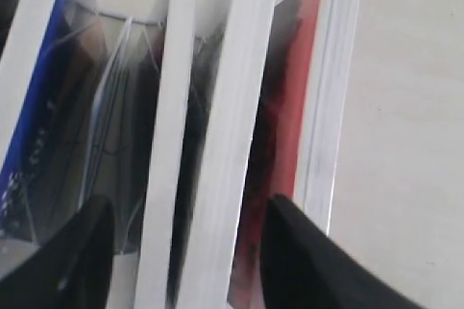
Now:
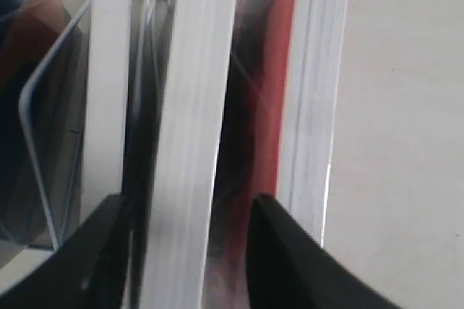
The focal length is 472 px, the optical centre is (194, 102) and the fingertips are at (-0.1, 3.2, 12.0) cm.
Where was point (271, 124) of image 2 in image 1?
[290, 139]
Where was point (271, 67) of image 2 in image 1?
[291, 90]
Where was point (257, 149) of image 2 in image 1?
[277, 162]
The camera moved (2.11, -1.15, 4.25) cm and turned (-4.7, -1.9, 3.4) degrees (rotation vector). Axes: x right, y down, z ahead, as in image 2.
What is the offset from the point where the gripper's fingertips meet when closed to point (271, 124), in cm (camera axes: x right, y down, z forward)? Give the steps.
Match in image 1: (290, 139)
Lens distortion: small
With the camera's turn undone = (290, 139) rotated by (4.7, 1.9, -3.4) degrees = (307, 94)
Disparity in x = 307 − 271 = 36 px
Pixels from centre = 307 − 194 = 113 px
Depth = (focal length × move right − pixels from centre × move ahead) ÷ disparity = (472 × 2.11 − 113 × 4.25) ÷ 36 = (995.92 − 480.25) ÷ 36 = 515.67 ÷ 36 = 14.3 cm
Right of the camera = (x − centre x) × depth ÷ focal length = (271 − 194) × 14.3 ÷ 472 = 2.3 cm
Down from the camera = (y − centre y) × depth ÷ focal length = (124 − 102) × 14.3 ÷ 472 = 0.7 cm
Offset = (right, down, depth) − fingertips = (2.3, 0.7, 14.3) − (-0.1, 3.2, 12.0) = (2.4, -2.5, 2.3) cm
Between the fingers? no
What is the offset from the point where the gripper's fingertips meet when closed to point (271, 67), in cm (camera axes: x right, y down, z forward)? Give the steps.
Match in image 1: (291, 90)
Lens distortion: small
With the camera's turn undone = (291, 90) rotated by (4.7, 1.9, -3.4) degrees = (306, 45)
Disparity in x = 306 − 271 = 35 px
Pixels from centre = 306 − 194 = 112 px
Depth = (focal length × move right − pixels from centre × move ahead) ÷ disparity = (472 × 2.11 − 112 × 4.25) ÷ 35 = (995.92 − 476) ÷ 35 = 519.92 ÷ 35 = 14.9 cm
Right of the camera = (x − centre x) × depth ÷ focal length = (271 − 194) × 14.9 ÷ 472 = 2.4 cm
Down from the camera = (y − centre y) × depth ÷ focal length = (67 − 102) × 14.9 ÷ 472 = -1.1 cm
Offset = (right, down, depth) − fingertips = (2.4, -1.1, 14.9) − (-0.1, 3.2, 12.0) = (2.5, -4.3, 2.9) cm
Between the fingers? no
